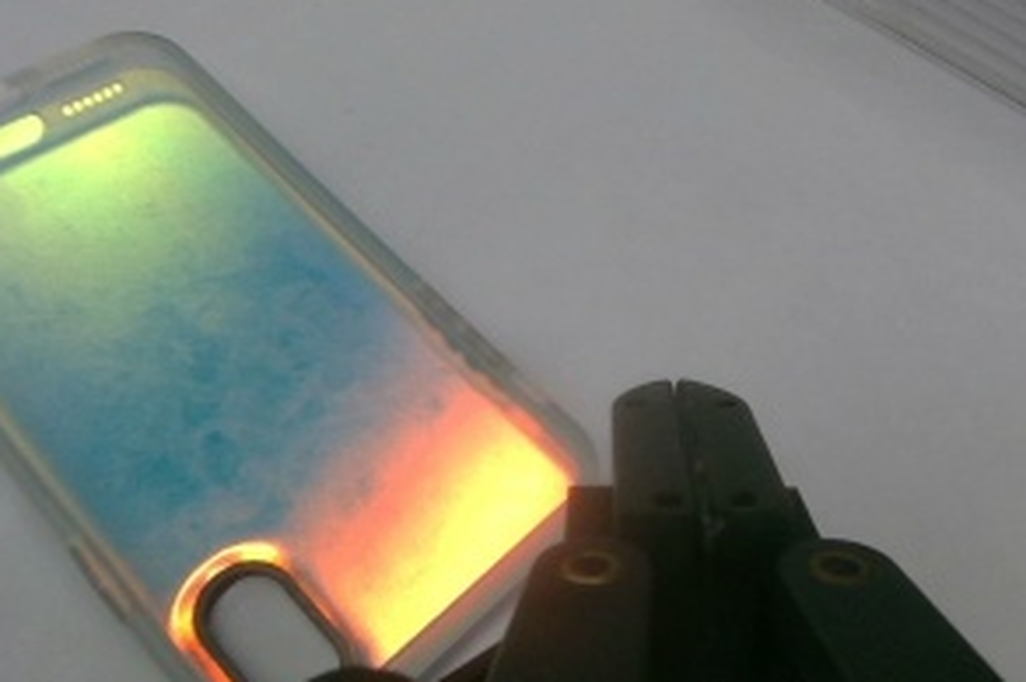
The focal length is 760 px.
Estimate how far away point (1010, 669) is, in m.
0.143
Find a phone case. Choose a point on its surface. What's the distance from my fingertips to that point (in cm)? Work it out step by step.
Where the fingertips would meet: at (664, 449), depth ≈ 11.4 cm
Phone case: at (267, 424), depth ≈ 14.0 cm
Forward = object depth - fingertip depth = 14.0 - 11.4 = 2.6 cm
Right of the fingertips ≈ -7.1 cm
Down from the fingertips ≈ -0.3 cm
Total distance = √(forward² + right² + down²) = √(2.6² + (-7.1)² + (-0.3)²) = 7.6 cm
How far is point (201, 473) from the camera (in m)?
0.134
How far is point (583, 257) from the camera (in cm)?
17.0
